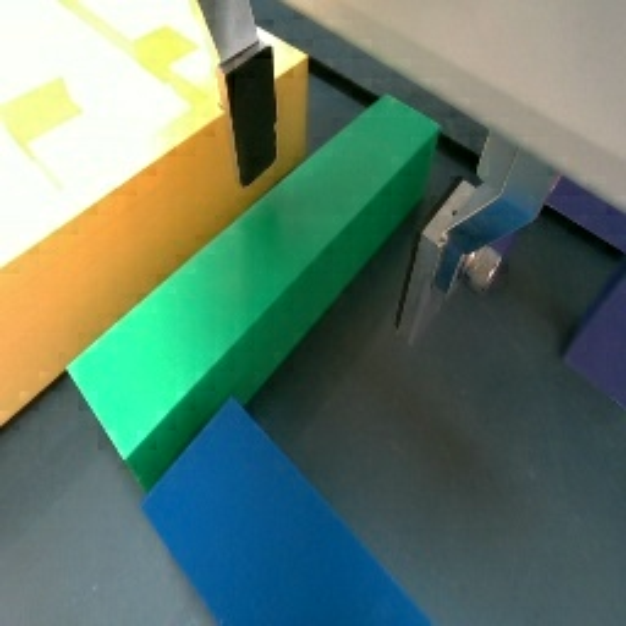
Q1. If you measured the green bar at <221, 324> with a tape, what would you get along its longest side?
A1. 19.2 centimeters

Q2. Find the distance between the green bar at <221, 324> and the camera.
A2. 14.1 centimeters

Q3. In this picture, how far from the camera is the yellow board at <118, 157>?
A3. 15.8 centimeters

